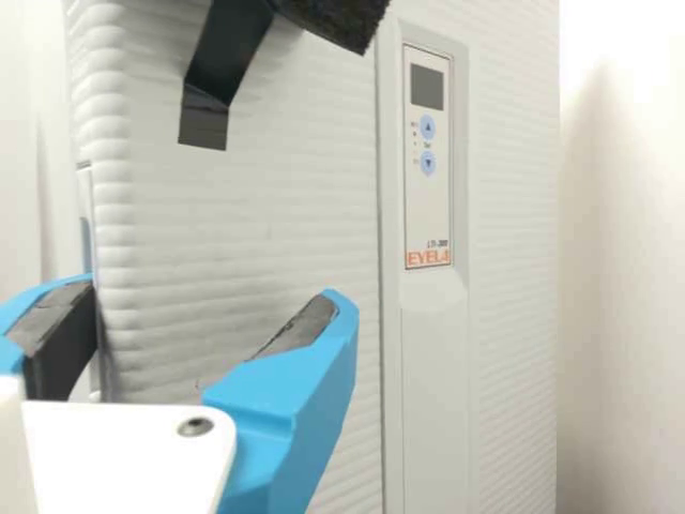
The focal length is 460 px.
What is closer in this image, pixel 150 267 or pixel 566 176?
pixel 150 267

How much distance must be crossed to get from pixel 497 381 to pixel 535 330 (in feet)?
0.161

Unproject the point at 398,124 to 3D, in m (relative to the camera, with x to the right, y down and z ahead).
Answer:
(0.024, -0.061, 0.214)

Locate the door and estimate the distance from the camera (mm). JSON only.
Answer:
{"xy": [246, 226], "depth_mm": 170}

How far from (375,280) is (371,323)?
0.020 m

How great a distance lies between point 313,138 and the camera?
18.6 centimetres

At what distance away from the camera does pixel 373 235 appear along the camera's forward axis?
0.207m

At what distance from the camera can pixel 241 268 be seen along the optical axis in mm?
169

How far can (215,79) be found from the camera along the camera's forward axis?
159 millimetres

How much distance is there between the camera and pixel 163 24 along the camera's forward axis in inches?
5.93

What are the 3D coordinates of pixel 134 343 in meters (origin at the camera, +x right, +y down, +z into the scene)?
(-0.067, 0.027, 0.147)

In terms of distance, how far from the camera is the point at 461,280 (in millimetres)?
249

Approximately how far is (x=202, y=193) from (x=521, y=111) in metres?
0.200

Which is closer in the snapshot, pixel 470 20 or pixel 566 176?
pixel 470 20

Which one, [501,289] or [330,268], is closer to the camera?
[330,268]

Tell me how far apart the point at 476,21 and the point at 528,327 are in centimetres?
18.0

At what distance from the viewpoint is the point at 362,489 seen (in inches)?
8.10

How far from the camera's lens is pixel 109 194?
145mm
